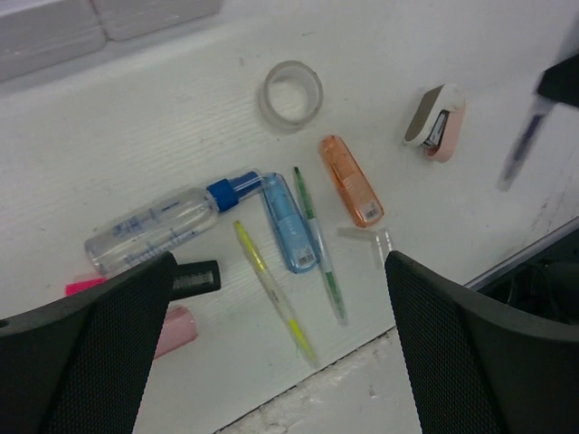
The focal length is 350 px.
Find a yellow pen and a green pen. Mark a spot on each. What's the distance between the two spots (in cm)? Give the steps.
Yellow pen: at (272, 288), depth ≈ 28.9 cm
Green pen: at (327, 267), depth ≈ 30.3 cm
Difference in the image plane ≈ 4.8 cm
Depth difference = 30.3 - 28.9 = 1.4 cm
Total distance = sqrt(difference in the image plane^2 + depth difference^2) = sqrt(4.8^2 + 1.4^2) = 5.0 cm
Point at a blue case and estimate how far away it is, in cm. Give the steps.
Location: (290, 228)
Opposite edges: (270, 174), (306, 270)
Size in pixels = sqrt((306 - 270)^2 + (270 - 174)^2) = 103 px
Actual size ≈ 8.4 cm
Depth = focal length * actual size / size in pixels = 350 * 8.4 / 103 = 28.5 cm
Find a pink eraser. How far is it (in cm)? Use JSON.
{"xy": [179, 330], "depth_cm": 26.2}
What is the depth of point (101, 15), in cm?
21.2
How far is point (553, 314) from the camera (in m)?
0.33
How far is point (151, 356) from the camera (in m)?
0.12
